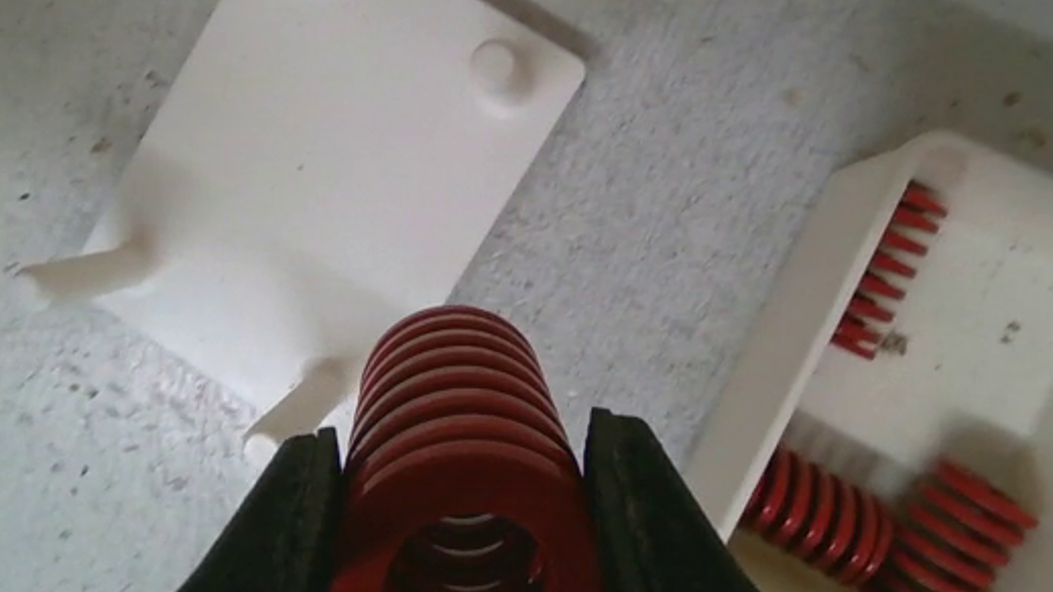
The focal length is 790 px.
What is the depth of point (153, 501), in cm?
29.0
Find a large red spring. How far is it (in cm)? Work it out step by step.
Location: (466, 570)
Edges: (348, 495), (584, 495)
Apparent size = 584 - 348 = 236 px
Actual size ≈ 2.5 cm
Distance = focal length × actual size / apparent size = 790 × 2.5 / 236 = 8.4 cm
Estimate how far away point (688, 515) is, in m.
0.066
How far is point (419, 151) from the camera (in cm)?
26.9
